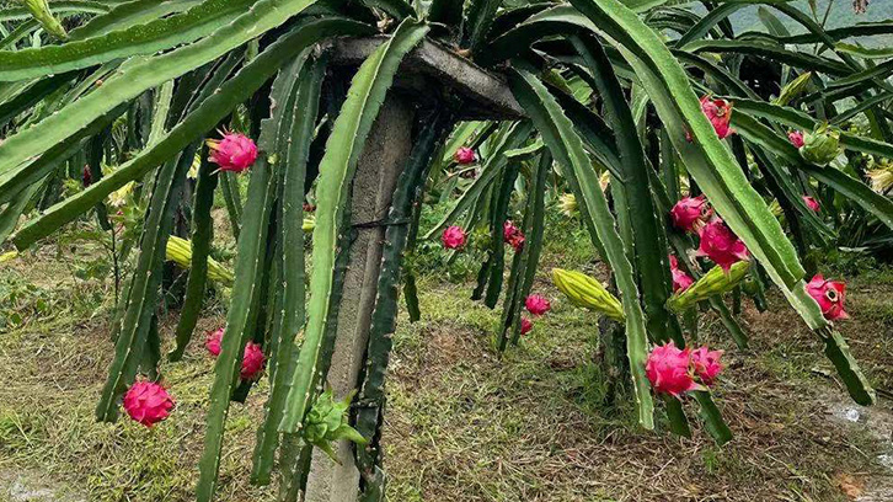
Operator: If I drew a straight line from the dragon fruit flower bud seen at (587, 293) to the point at (368, 303), how long would it be, in metres? Number only.
Robot: 0.49
Operator: depth check: the dragon fruit flower bud seen at (587, 293) vs the point at (15, 60), which is farther
Robot: dragon fruit flower bud seen at (587, 293)
Operator: From this vantage point, how far off is the point at (321, 480), in metres? Number only.
Robot: 2.67
Operator: the depth at the point at (368, 303), in metres? Number only.
Robot: 2.65
Operator: what is distance of the point at (277, 159) to the camera
Answer in metres. Number only.
Robot: 2.29
